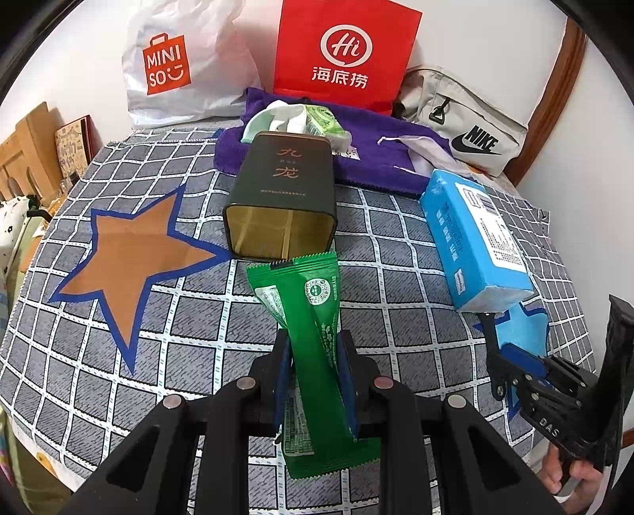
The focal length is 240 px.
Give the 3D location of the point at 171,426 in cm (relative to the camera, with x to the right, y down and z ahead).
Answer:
(-4.1, 4.4, 5.2)

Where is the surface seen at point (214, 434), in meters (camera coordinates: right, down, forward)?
(-0.026, 0.043, 0.051)

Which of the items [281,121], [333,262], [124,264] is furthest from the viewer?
[281,121]

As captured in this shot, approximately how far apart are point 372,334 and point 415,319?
0.044 m

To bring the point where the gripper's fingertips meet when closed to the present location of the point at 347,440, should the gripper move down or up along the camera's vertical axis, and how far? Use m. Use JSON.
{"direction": "down", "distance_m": 0.041}

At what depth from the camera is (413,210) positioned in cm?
27.6

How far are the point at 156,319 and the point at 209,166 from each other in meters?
0.195

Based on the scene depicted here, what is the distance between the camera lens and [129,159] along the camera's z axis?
0.822ft

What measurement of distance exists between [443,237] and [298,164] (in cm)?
16.7

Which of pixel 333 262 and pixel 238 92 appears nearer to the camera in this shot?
pixel 333 262

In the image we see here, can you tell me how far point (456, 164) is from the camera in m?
0.298

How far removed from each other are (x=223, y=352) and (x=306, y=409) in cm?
8.2

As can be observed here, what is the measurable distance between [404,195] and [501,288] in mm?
173

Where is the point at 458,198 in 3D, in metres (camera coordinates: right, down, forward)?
(0.154, -0.082, 0.216)

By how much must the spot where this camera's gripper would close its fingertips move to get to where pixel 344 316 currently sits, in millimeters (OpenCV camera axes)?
(24, -3, 57)

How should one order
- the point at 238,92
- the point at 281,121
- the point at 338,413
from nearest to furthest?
the point at 338,413
the point at 281,121
the point at 238,92

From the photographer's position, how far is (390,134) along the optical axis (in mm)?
381

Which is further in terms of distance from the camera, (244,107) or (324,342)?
(244,107)

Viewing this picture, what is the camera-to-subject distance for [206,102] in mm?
289

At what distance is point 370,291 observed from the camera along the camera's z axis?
204mm

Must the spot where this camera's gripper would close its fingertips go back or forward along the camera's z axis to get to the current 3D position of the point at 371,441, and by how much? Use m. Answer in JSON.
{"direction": "back", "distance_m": 0.039}

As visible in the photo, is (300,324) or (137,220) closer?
(300,324)

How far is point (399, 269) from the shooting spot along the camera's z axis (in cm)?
22.3

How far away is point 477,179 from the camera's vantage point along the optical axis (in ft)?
1.291

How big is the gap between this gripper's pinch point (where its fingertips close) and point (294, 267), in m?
0.040

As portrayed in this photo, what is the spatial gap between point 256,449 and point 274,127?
0.316 metres

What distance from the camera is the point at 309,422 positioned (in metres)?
0.096
